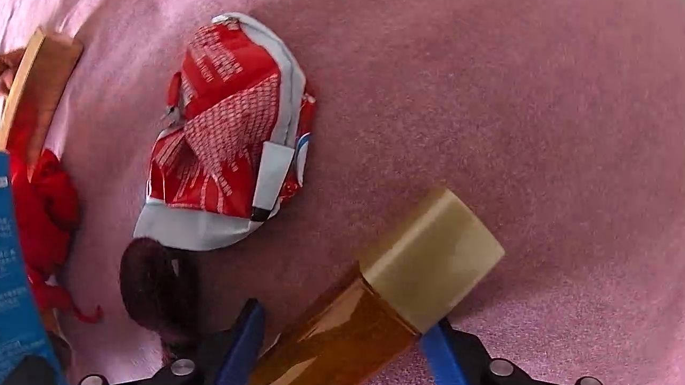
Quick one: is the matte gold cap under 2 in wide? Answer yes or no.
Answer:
Yes
